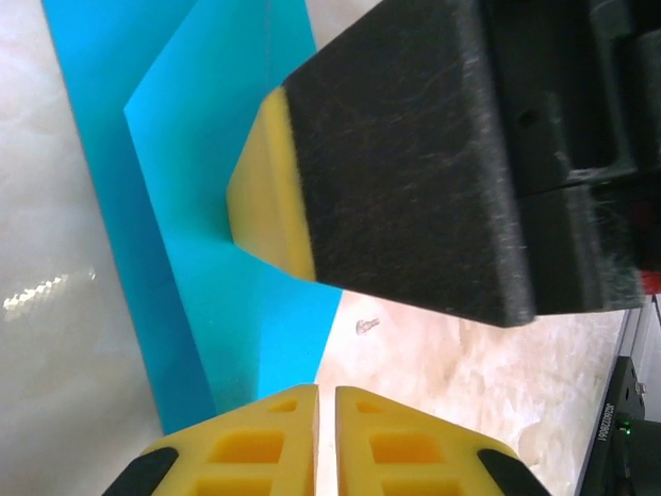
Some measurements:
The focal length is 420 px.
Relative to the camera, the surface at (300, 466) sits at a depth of 6 centimetres.
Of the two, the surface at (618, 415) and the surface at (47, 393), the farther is the surface at (618, 415).
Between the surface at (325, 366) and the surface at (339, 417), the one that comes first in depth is the surface at (339, 417).
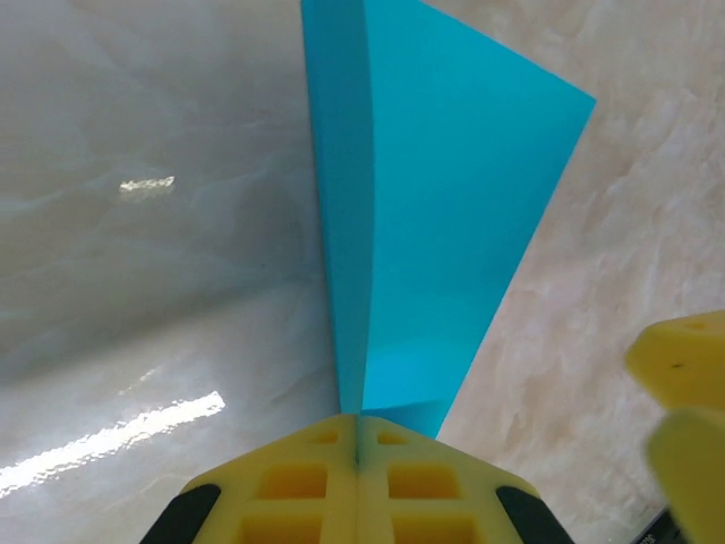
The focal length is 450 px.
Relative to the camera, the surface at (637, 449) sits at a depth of 31 centimetres.
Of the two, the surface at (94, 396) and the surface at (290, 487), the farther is the surface at (94, 396).
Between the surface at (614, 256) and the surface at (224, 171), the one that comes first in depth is the surface at (224, 171).
